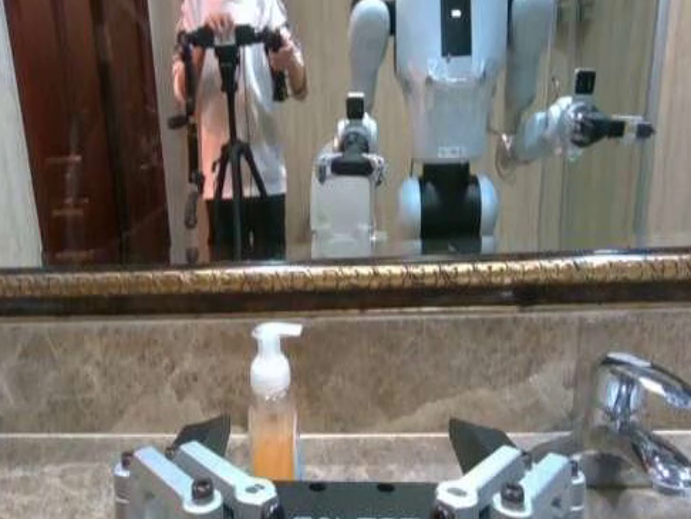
How far are the point at <486, 199> and the soap bottle at <269, 407> from each other?
Answer: About 92.9 centimetres
Is it the case that the soap bottle at <269, 407> lies farther from the camera than the point at <391, 408>? (Y/N)
Answer: N
Please tell me the depth of the point at <211, 88> as seen from the camera.
Answer: About 158.0 centimetres
I need to know which of the point at <486, 199> and the point at <73, 459> is farther from the camera.
Answer: The point at <486, 199>
